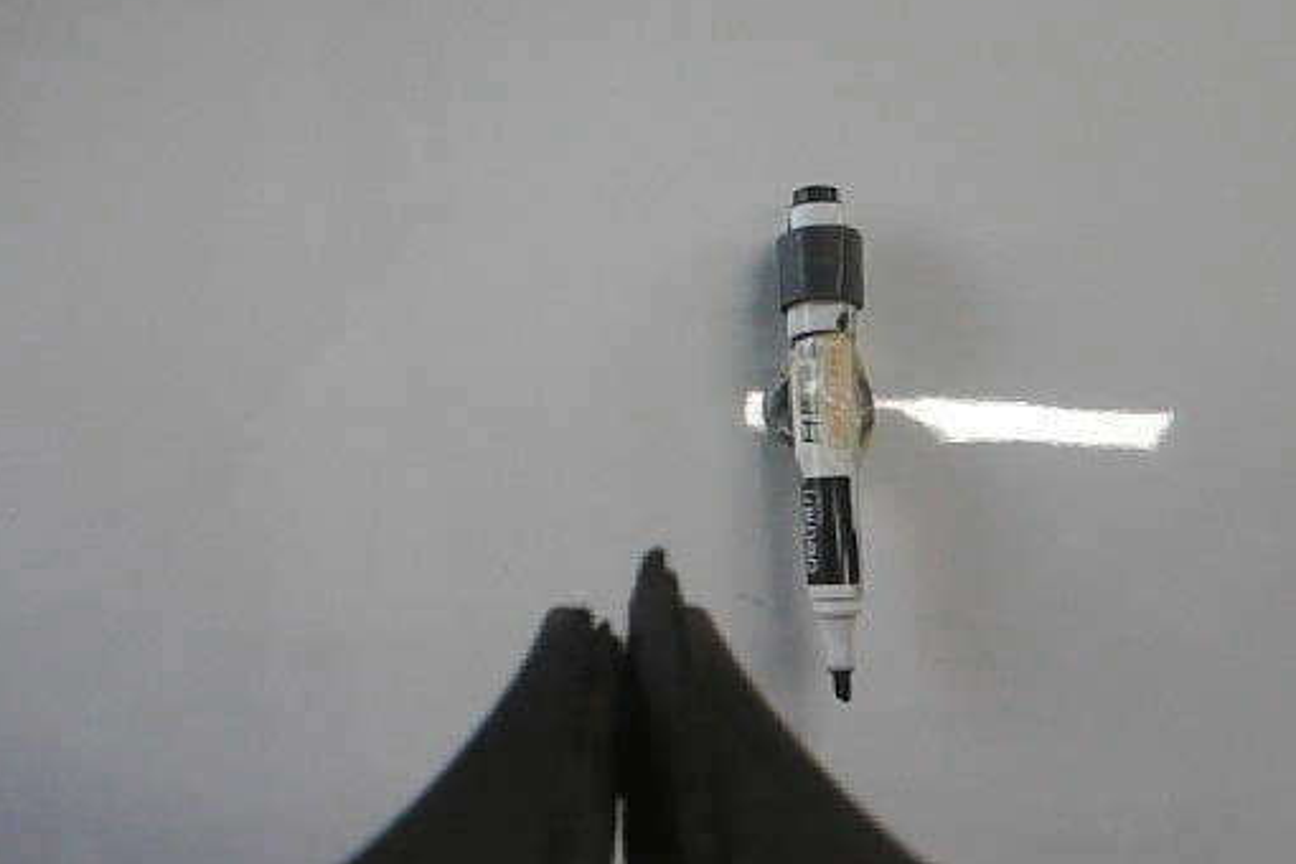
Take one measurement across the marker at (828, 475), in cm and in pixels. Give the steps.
Real size ~ 13.7 cm
Opposite edges: (808, 189), (844, 699)
Size in the image = sqrt((844 - 808)**2 + (699 - 189)**2) = 511 px
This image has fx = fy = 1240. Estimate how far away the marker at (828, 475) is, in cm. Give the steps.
Distance = focal length * real size / size in the image = 1240 * 13.7 / 511 = 33.2 cm
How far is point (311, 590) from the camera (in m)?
0.355
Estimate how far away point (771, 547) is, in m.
0.353
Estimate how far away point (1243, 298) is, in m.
0.356
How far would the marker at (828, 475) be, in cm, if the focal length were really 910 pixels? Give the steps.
Distance = focal length * real size / size in the image = 910 * 13.7 / 511 = 24.4 cm
